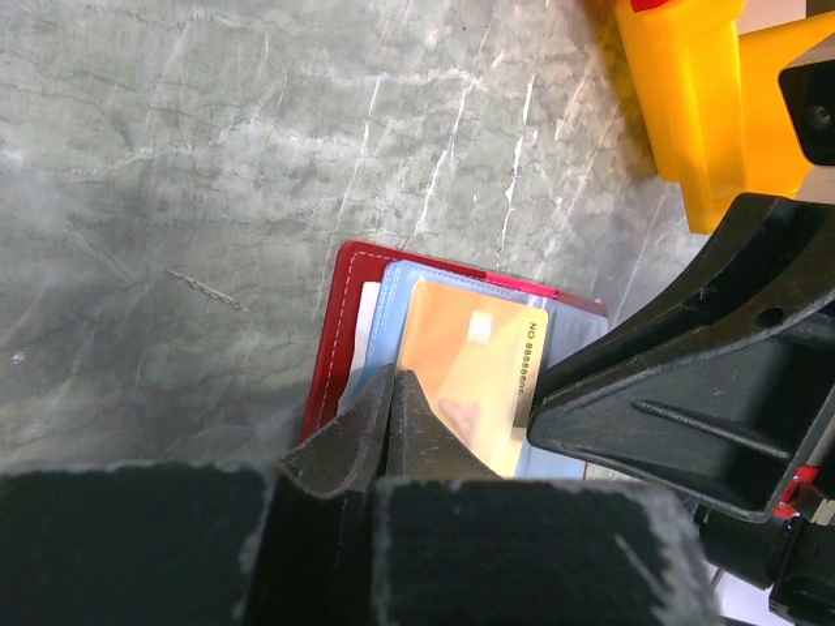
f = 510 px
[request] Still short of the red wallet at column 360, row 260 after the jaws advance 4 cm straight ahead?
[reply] No.
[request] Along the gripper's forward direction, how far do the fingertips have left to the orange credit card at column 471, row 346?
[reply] 19 mm.
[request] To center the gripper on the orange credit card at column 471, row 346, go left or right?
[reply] Right.
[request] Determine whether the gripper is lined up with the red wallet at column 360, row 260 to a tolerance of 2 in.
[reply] Yes.
